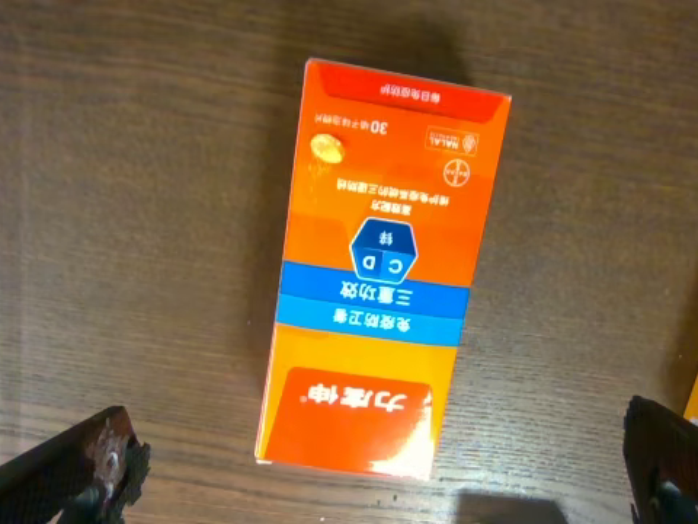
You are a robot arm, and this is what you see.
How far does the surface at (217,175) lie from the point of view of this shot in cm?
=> 19.5 centimetres
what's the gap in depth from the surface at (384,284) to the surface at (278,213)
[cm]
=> 3.5 centimetres
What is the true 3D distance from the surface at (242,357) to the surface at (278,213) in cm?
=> 6.6 centimetres
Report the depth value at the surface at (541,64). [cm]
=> 18.8 centimetres
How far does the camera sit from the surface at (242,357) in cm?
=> 21.0 centimetres
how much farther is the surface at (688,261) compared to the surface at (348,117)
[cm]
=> 5.1 centimetres
